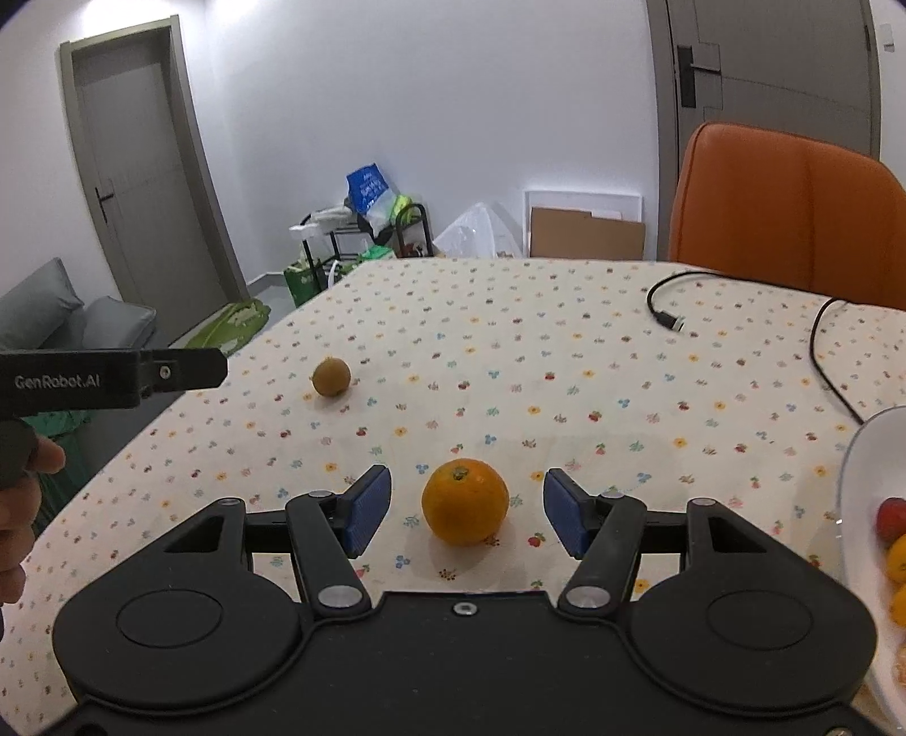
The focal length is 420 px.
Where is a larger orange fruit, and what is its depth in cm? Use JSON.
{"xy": [464, 499], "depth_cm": 17.2}
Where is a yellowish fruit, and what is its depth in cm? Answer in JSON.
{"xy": [332, 376], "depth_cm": 28.5}
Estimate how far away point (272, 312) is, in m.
2.29
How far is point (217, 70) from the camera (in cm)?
172.9
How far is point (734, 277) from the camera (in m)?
0.35
